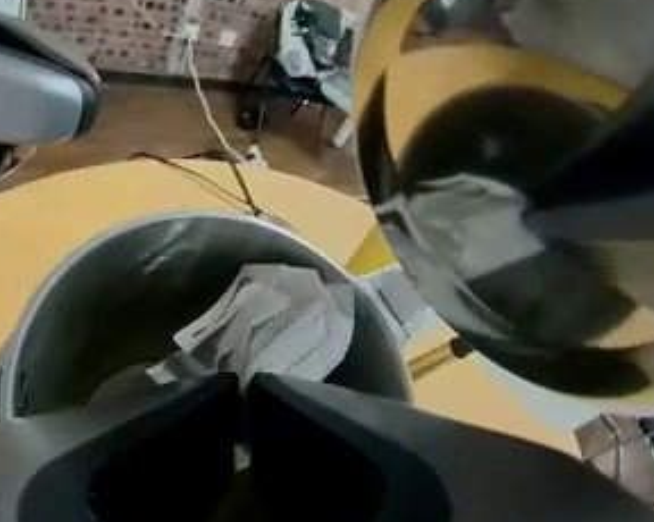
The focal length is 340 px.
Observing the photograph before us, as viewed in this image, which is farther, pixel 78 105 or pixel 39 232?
pixel 39 232

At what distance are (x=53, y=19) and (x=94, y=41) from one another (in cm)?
25.6

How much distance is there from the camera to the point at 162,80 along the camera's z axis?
5.644 ft

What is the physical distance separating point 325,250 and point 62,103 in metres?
0.433

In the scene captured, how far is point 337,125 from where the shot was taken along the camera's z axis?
246.0 cm

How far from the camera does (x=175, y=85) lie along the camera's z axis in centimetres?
179.4

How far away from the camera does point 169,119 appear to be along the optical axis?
1626 mm

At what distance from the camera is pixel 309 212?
1.733 ft

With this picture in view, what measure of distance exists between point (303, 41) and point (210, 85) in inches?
29.31

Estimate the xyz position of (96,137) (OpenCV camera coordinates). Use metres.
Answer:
(-1.094, -0.577, 1.309)

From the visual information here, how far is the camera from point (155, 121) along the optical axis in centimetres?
156.6

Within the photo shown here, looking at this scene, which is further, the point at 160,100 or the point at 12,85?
the point at 160,100

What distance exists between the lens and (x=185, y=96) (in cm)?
179.3

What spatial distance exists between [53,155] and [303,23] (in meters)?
1.490

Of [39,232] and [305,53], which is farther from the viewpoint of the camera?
[305,53]

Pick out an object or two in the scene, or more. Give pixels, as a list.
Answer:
- tea bag (266, 314)

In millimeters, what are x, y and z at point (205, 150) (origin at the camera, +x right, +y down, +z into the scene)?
(-636, -582, 1654)

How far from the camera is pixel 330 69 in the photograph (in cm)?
173.5
